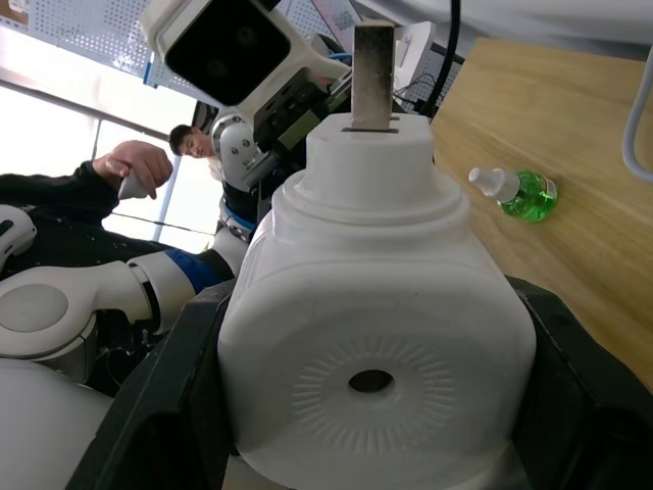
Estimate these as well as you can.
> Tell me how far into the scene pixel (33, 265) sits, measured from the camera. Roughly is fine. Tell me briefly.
Pixel (33, 265) is at a depth of 0.34m.
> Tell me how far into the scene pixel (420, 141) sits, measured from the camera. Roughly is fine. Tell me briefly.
Pixel (420, 141) is at a depth of 0.06m.
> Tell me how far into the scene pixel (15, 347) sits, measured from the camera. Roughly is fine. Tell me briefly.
Pixel (15, 347) is at a depth of 0.23m.
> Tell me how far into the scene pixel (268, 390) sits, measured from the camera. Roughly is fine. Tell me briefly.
Pixel (268, 390) is at a depth of 0.07m.
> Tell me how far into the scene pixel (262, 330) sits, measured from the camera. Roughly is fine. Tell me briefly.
Pixel (262, 330) is at a depth of 0.06m.
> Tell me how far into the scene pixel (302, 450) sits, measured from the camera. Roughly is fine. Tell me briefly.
Pixel (302, 450) is at a depth of 0.08m.
